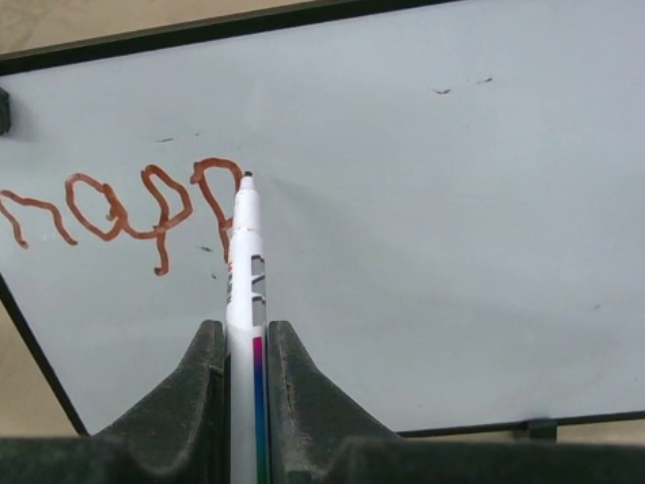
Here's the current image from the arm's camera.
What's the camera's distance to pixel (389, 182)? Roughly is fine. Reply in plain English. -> Along the camera's viewing axis, pixel (389, 182) is 0.22m out.
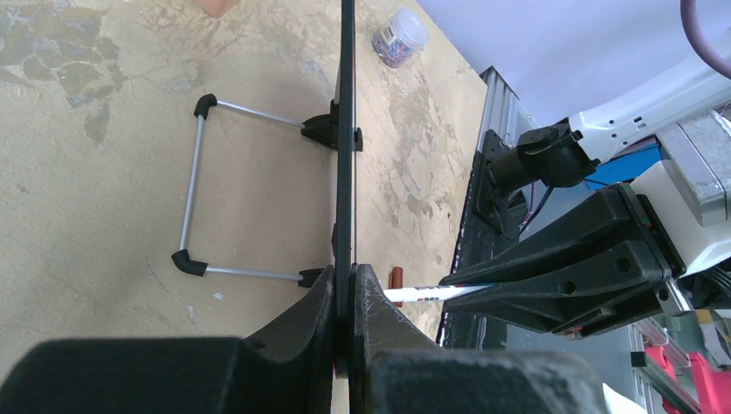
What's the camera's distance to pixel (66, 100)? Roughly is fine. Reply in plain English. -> Along the camera's viewing axis, pixel (66, 100) is 0.26m out.
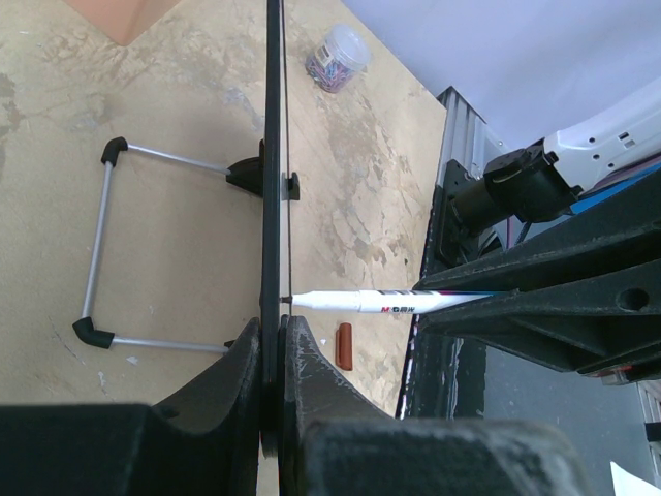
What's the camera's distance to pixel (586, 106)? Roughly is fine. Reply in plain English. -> Along the camera's viewing axis, pixel (586, 106) is 0.77m out.
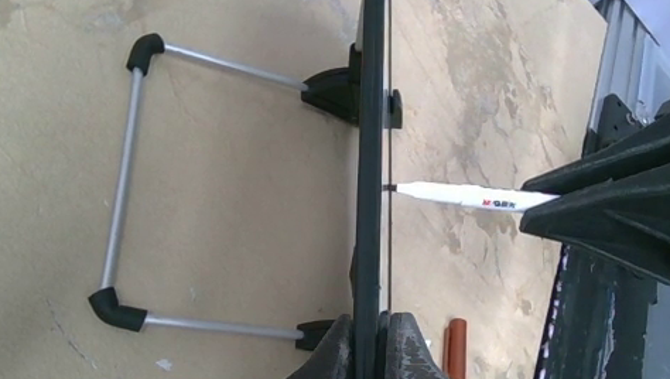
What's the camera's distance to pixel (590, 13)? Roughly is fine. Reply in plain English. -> Along the camera's viewing axis, pixel (590, 13) is 0.70m out.
